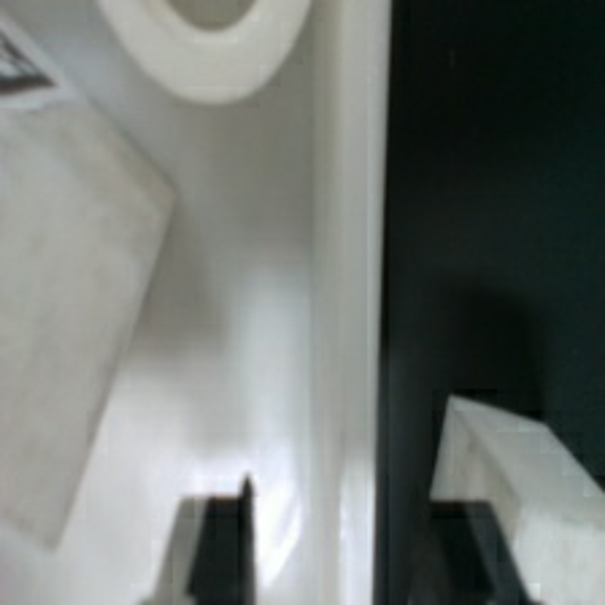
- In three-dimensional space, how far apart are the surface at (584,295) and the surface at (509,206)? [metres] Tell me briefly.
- Roughly 0.028 m in a straight line.
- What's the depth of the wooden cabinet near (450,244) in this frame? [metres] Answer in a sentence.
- I don't see the wooden cabinet anywhere in the frame.
